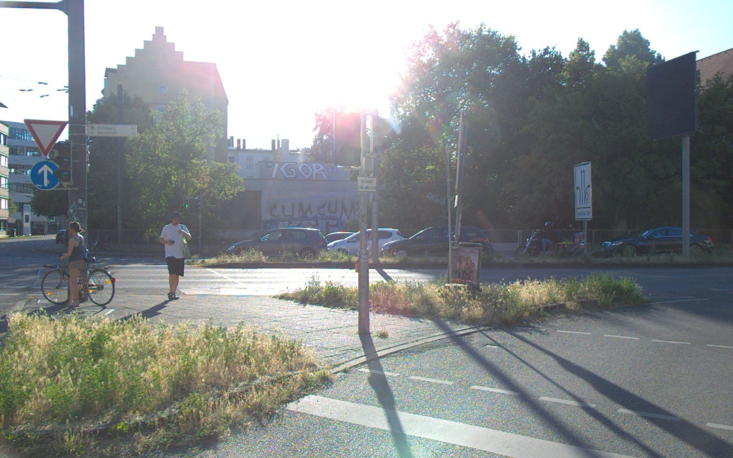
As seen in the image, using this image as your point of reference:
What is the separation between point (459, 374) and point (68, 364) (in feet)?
12.6

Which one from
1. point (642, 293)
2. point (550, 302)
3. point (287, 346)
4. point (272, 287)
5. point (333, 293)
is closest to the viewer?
point (287, 346)

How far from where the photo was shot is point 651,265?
2292 centimetres

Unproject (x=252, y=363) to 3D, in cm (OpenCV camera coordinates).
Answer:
(-118, 132, 665)

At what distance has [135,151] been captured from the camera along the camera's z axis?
45594 mm

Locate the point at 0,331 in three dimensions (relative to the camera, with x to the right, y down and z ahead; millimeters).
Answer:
(-5605, 1497, 9931)

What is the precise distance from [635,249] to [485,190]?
2535cm

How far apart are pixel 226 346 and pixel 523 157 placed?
36.5 m

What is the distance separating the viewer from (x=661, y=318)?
1147 cm

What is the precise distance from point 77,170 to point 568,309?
4332 cm

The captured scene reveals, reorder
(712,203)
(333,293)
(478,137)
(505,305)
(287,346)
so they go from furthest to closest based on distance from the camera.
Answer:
(478,137) > (712,203) > (333,293) > (505,305) > (287,346)

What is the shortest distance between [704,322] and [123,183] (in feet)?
129

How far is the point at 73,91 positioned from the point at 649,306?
21086 millimetres

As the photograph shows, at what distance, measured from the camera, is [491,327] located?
33.4ft

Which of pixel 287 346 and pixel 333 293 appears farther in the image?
pixel 333 293

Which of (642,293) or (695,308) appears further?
(642,293)

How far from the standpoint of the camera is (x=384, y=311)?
38.7 feet

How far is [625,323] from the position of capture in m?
10.8

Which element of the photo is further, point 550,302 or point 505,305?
point 550,302

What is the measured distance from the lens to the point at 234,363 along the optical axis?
21.1ft

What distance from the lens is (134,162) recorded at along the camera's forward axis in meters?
41.2

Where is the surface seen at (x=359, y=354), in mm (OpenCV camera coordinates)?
(-90, 1477, 7952)

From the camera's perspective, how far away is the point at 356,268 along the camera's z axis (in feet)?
73.1
